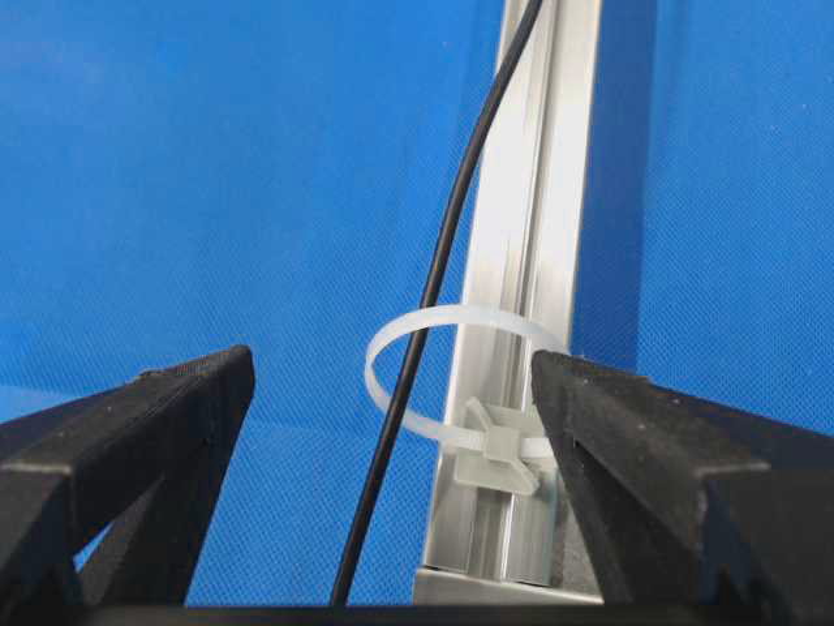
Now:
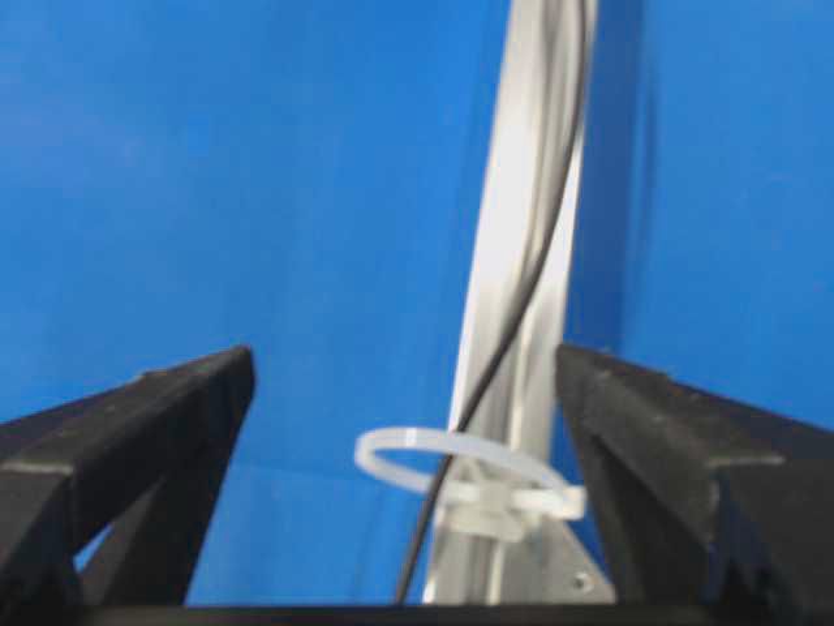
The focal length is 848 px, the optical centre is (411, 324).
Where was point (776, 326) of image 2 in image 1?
[812, 264]
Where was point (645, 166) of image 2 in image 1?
[665, 90]
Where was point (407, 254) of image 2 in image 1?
[401, 186]
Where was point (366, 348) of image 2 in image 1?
[356, 289]
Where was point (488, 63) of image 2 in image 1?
out of view
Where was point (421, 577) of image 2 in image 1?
[418, 539]
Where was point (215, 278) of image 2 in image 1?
[188, 212]
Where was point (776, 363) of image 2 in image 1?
[812, 303]
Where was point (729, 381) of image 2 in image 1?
[760, 323]
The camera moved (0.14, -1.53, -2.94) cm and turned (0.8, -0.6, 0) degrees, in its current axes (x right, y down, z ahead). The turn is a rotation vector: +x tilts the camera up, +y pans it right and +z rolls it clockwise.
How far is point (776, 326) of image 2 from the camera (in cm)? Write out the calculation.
Match in image 1: (812, 264)
Lens distortion: small
With the camera's turn undone = (812, 264) rotated by (-0.8, 0.6, 0) degrees = (823, 276)
Parallax in y = 276 - 326 = -50 px
Pixels from centre = 276 - 324 = -48 px
Depth = (focal length · move down - pixels from centre · move ahead) / parallax = (848 · (-1.53) - (-48) · (-2.94)) / (-50) = (-1297.44 - 141.12) / (-50) = -1438.56 / (-50) = 28.8 cm
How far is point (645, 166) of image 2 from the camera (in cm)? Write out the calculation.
Match in image 1: (665, 90)
Lens distortion: small
With the camera's turn undone = (665, 90) rotated by (-0.8, 0.6, 0) degrees = (674, 102)
Parallax in y = 102 - 166 = -64 px
Pixels from centre = 102 - 324 = -222 px
Depth = (focal length · move down - pixels from centre · move ahead) / parallax = (848 · (-1.53) - (-222) · (-2.94)) / (-64) = (-1297.44 - 652.68) / (-64) = -1950.12 / (-64) = 30.5 cm
